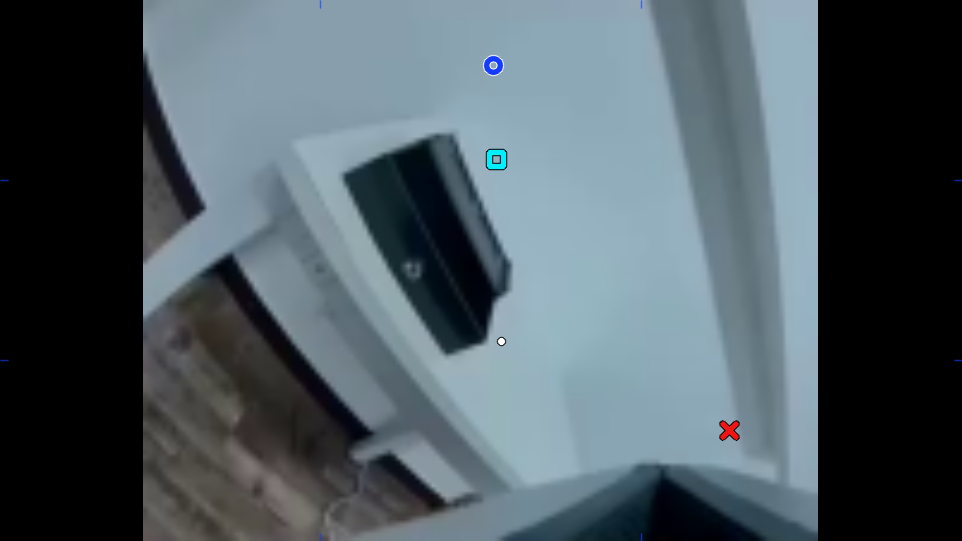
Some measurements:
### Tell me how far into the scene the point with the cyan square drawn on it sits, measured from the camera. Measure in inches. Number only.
34.4

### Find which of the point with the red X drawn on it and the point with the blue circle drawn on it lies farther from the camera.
point with the red X drawn on it

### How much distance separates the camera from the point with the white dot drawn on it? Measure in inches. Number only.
27.7

